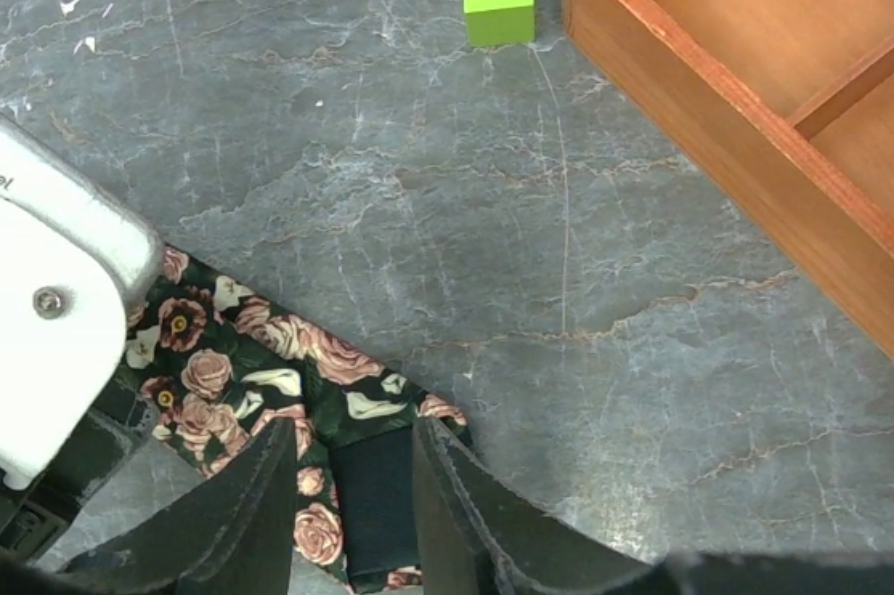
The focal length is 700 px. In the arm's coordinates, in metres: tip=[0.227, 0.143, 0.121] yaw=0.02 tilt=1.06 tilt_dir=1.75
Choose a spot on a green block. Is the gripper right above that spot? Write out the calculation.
Green block: at (499, 5)
Spot straight below the gripper: (439, 441)
Error right in the picture ≈ 0.029 m
Error up in the picture ≈ 0.153 m
Picture right, in the arm's axes = (cos(yaw), sin(yaw)) = (cos(0.02), sin(0.02)) = (1.000, 0.020)
Picture up, in the arm's axes = (-sin(yaw), cos(yaw)) = (-0.020, 1.000)
Move = error right × picture right + error up × picture up = 0.029 × (1.000, 0.020) + 0.153 × (-0.020, 1.000) = (0.026, 0.154) m
Goal = tip + move = (0.227, 0.143) + (0.026, 0.154) = (0.253, 0.297) m
Distance to move = √(0.026² + 0.154²) = 0.156 m
Lined up (within 0.02 m)? 0.156 ≥ 0.02, so no
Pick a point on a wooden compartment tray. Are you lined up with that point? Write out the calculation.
Wooden compartment tray: at (808, 230)
Spot straight below the gripper: (439, 441)
Error right in the picture ≈ 0.119 m
Error up in the picture ≈ 0.062 m
Picture right, in the arm's axes = (cos(yaw), sin(yaw)) = (cos(0.02), sin(0.02)) = (1.000, 0.020)
Picture up, in the arm's axes = (-sin(yaw), cos(yaw)) = (-0.020, 1.000)
Move = error right × picture right + error up × picture up = 0.119 × (1.000, 0.020) + 0.062 × (-0.020, 1.000) = (0.118, 0.064) m
Goal = tip + move = (0.227, 0.143) + (0.118, 0.064) = (0.345, 0.207) m
Distance to move = √(0.118² + 0.064²) = 0.134 m
Lined up (within 0.02 m)? 0.134 ≥ 0.02, so no
